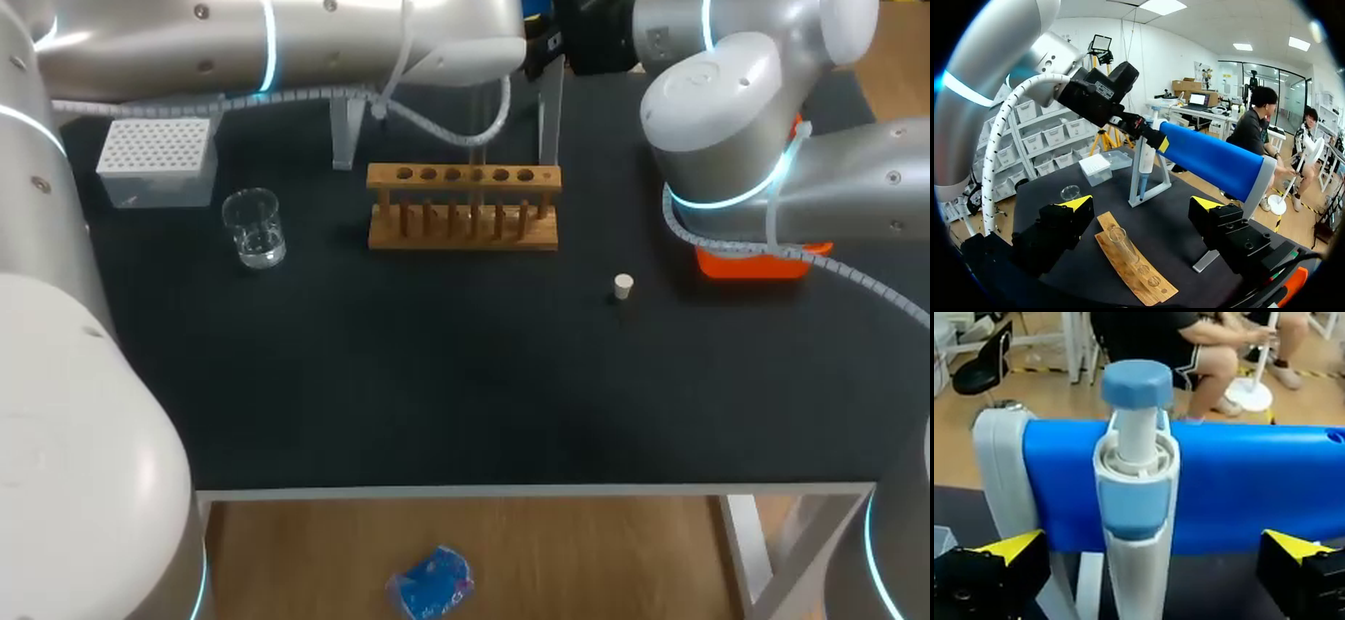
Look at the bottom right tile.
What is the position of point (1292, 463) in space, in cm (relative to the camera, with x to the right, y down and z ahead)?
(6.2, 0.1, 10.9)

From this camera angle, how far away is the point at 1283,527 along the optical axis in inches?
5.15

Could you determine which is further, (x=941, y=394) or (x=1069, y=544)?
(x=941, y=394)

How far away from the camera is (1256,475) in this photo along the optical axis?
112 mm

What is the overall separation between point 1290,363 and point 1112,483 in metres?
2.437

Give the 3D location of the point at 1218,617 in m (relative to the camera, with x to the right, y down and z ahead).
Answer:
(0.087, 0.179, 0.298)

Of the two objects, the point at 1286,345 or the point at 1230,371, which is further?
the point at 1286,345

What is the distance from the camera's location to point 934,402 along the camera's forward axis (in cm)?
169.4

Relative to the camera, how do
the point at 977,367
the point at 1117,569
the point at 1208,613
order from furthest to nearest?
the point at 977,367
the point at 1208,613
the point at 1117,569

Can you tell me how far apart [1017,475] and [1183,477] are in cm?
6.5

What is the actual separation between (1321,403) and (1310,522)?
2024 millimetres

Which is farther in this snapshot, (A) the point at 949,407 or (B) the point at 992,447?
(A) the point at 949,407

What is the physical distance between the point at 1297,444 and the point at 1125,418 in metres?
0.075

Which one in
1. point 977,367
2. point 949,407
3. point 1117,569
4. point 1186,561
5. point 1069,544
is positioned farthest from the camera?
point 949,407

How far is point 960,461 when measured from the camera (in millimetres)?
1414

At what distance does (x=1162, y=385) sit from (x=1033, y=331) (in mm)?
2684

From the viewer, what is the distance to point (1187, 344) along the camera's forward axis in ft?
3.306

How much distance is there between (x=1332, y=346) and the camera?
7.443 feet

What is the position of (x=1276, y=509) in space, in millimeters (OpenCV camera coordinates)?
(63, 22, 124)

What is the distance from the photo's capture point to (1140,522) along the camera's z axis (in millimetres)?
82

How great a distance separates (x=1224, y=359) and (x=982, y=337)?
221.4cm

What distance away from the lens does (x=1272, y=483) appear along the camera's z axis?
4.52 inches

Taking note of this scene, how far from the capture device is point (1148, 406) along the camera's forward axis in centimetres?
7.0
